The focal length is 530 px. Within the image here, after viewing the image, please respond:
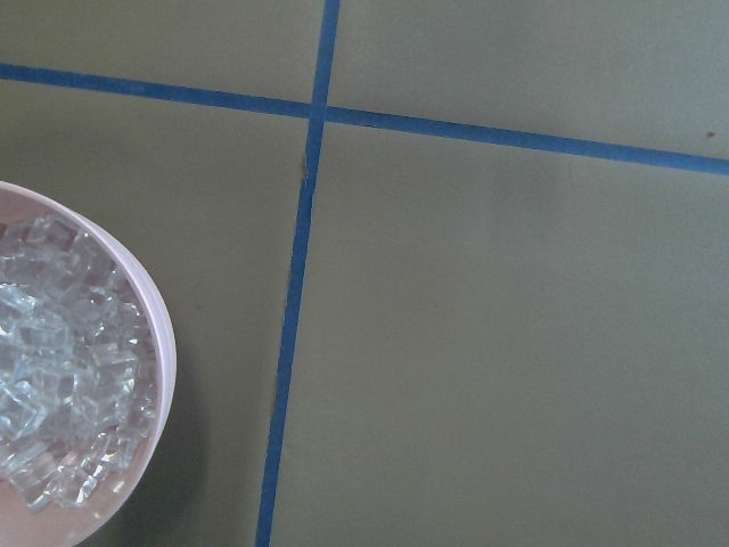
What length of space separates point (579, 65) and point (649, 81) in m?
0.048

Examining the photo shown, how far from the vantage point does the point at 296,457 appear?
36.2 centimetres

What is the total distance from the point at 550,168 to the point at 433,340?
0.140 m

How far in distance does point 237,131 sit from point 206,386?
0.174m

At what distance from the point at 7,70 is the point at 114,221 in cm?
12.3

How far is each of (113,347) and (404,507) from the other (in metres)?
0.219

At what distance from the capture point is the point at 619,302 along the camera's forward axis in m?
0.357

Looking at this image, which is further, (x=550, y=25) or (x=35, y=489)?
(x=550, y=25)

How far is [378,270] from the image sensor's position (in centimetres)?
35.6

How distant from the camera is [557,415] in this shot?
0.361m

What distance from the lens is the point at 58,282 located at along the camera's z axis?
11.85 inches

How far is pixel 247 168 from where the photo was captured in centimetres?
35.2

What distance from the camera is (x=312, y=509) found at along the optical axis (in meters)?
0.364

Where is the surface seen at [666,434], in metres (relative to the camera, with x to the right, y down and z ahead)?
(0.207, 0.112, 0.362)

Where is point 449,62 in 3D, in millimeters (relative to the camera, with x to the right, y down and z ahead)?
(55, -139, 348)

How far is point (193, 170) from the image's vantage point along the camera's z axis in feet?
1.155

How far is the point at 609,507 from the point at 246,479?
25.2 centimetres

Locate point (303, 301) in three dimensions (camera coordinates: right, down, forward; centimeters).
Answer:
(-4.2, 2.0, 35.7)

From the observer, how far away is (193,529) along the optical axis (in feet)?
1.197

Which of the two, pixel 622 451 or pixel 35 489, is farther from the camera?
pixel 622 451
